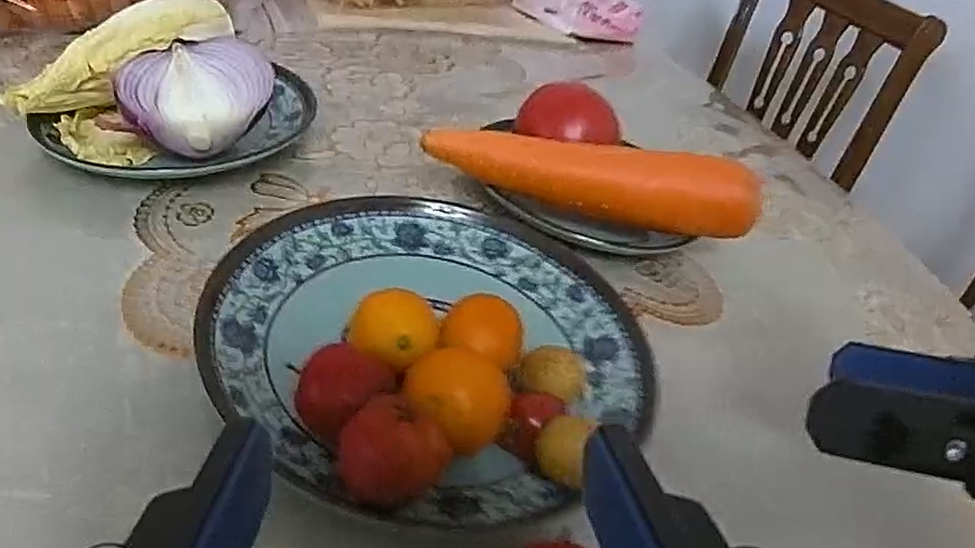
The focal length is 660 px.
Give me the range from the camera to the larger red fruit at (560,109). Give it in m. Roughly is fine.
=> 0.37 meters.
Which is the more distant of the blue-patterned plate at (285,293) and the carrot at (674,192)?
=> The carrot.
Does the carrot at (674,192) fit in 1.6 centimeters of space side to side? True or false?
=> False.
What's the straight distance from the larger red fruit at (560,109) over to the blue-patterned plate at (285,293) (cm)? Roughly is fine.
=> 20 centimeters.
